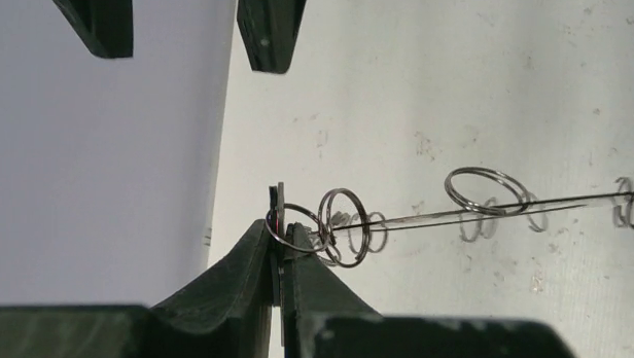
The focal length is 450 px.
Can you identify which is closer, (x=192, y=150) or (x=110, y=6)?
(x=110, y=6)

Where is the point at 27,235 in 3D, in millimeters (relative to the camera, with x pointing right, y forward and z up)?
(-362, 534, -70)

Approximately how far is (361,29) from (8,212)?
0.484 meters

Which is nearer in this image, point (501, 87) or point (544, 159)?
point (544, 159)

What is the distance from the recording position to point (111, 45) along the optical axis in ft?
0.531

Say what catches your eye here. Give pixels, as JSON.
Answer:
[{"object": "small thin silvery key", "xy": [279, 199]}]

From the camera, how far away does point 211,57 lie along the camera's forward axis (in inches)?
28.88

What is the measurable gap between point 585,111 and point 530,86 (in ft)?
0.171

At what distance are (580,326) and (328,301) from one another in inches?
15.55

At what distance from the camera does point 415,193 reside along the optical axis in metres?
0.493

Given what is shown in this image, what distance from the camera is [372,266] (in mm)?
521

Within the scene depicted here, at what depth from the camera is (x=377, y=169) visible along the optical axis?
0.526m

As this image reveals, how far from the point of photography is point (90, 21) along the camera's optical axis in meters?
0.151

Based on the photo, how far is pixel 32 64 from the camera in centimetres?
52.1

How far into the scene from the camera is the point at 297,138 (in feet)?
1.993

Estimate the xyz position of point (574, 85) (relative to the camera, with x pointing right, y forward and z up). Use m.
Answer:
(0.229, 0.404, 0.083)

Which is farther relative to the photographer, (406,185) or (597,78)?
(406,185)

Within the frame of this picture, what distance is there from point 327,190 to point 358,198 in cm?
4.8
